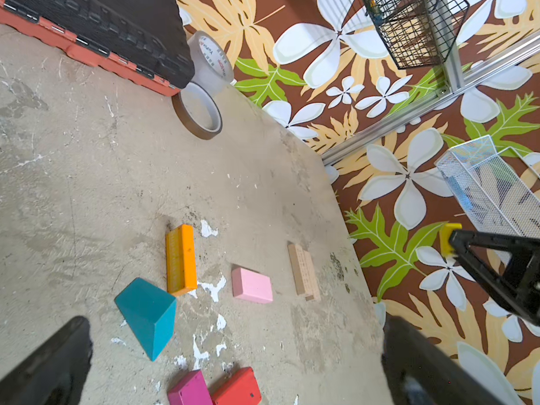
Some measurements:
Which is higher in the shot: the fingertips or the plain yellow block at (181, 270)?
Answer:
the plain yellow block at (181, 270)
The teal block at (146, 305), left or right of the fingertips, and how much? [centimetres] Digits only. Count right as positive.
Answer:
-7.2
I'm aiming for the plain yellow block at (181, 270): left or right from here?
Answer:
left
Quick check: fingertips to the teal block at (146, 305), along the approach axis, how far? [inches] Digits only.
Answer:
4.3
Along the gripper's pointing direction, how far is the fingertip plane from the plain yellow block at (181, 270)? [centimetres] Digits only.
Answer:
14.8
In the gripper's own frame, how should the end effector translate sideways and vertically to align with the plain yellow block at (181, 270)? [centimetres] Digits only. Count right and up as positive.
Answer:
[-4.9, -11.8]
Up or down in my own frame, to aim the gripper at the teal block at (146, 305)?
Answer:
down
